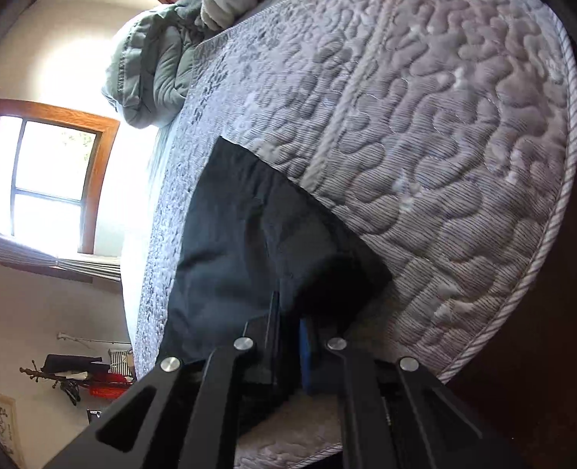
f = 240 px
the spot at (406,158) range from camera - 0.118 m
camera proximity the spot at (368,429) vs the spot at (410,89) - the spot at (368,429)
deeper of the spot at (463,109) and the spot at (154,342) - the spot at (154,342)
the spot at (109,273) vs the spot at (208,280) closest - the spot at (208,280)
